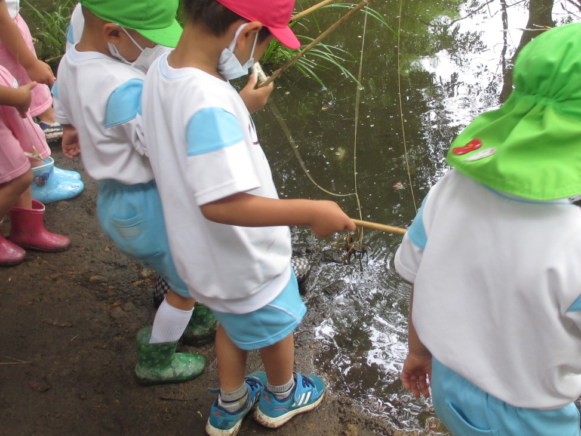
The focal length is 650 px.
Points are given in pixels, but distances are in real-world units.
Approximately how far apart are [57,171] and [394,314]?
5.95 feet

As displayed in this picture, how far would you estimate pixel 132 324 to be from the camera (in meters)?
2.53

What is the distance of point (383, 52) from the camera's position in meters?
3.92

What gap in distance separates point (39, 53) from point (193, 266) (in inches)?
116

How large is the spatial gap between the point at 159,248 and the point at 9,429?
0.77 metres

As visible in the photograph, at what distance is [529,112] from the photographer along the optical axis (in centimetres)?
107

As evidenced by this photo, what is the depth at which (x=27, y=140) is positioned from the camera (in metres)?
2.78

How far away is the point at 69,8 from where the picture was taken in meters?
4.40

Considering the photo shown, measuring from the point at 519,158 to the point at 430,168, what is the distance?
2059 millimetres

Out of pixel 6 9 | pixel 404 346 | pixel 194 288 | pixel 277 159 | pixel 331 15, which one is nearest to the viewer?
pixel 194 288

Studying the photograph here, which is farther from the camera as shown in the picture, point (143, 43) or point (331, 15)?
point (331, 15)

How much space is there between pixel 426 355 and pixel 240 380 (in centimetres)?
70

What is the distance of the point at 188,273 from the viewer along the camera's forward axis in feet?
5.54

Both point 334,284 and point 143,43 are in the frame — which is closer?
point 143,43

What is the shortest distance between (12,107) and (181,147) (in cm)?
142

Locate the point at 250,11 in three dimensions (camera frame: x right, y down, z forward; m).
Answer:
(-0.09, -0.47, 1.47)

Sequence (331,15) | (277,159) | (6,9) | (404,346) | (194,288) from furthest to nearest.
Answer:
1. (331,15)
2. (277,159)
3. (6,9)
4. (404,346)
5. (194,288)

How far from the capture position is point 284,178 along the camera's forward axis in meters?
3.17

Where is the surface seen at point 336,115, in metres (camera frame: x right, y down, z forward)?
(0.25, -0.56, 3.53)

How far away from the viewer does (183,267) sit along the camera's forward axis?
1691 millimetres

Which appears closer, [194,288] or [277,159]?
[194,288]

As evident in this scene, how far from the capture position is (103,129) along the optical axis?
185cm

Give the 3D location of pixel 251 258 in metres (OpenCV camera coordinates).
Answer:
(-0.09, 0.10, 1.65)
